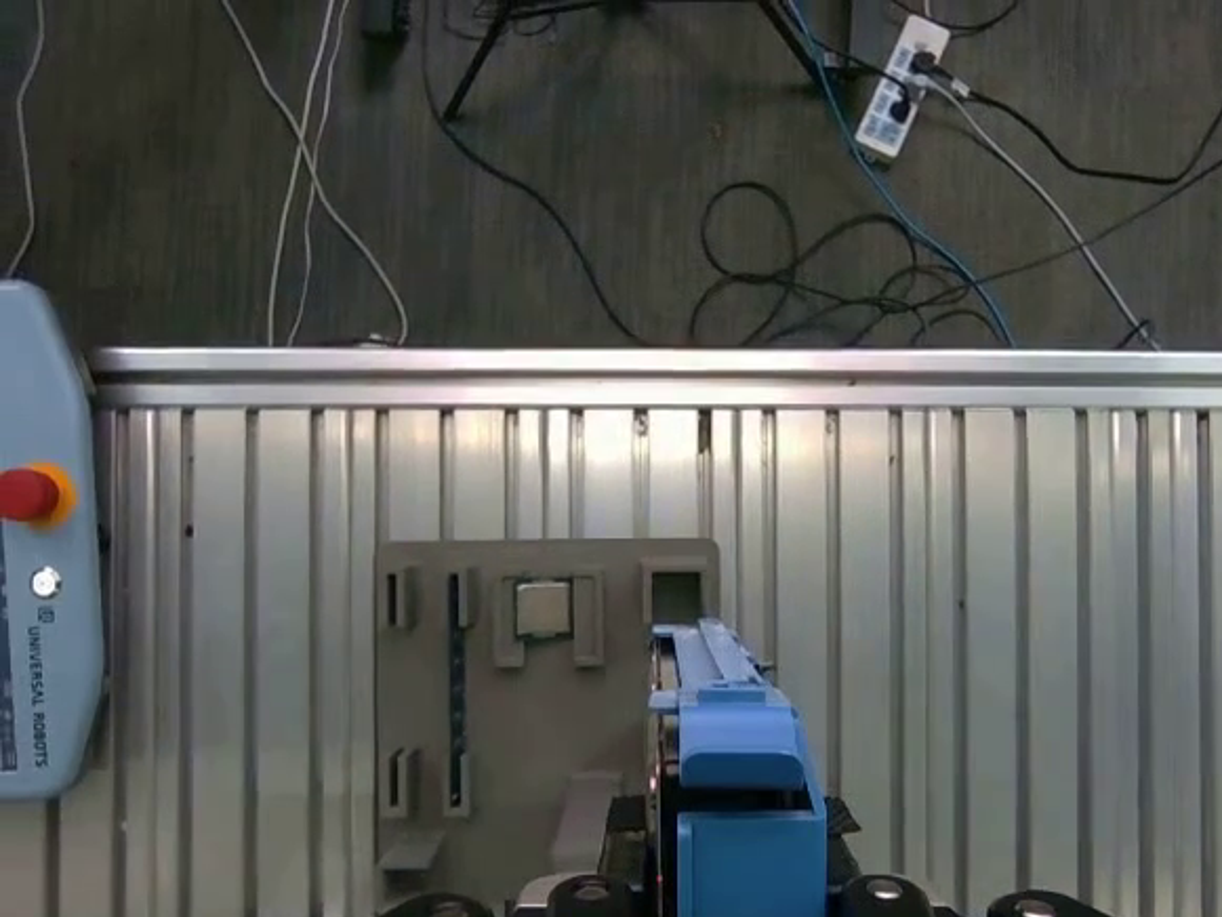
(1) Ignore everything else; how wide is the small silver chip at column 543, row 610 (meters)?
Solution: 0.032
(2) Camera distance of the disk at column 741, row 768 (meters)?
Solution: 0.124
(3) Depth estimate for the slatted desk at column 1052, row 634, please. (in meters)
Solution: 0.525
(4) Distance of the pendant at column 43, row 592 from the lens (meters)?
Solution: 0.468
